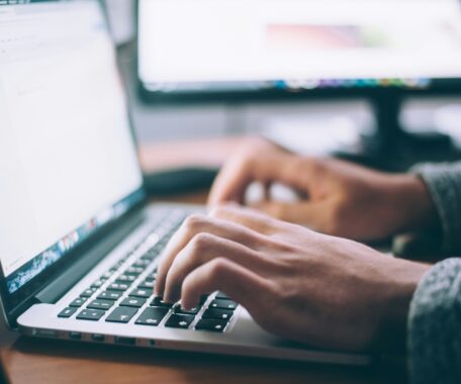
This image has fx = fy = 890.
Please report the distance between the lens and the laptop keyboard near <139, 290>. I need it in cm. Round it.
The laptop keyboard near <139, 290> sits 63 cm from the camera.

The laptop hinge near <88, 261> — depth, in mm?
The distance from the camera to the laptop hinge near <88, 261> is 692 mm.

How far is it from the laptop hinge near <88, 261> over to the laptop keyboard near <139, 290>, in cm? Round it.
In the real scene, the laptop hinge near <88, 261> and the laptop keyboard near <139, 290> are separated by 8 cm, point to point.

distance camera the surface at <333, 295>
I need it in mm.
The camera sees the surface at <333, 295> at a depth of 561 mm.

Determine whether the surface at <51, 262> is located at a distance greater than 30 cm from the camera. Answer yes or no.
Yes.

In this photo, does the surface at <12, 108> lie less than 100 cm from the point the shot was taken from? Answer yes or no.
Yes.

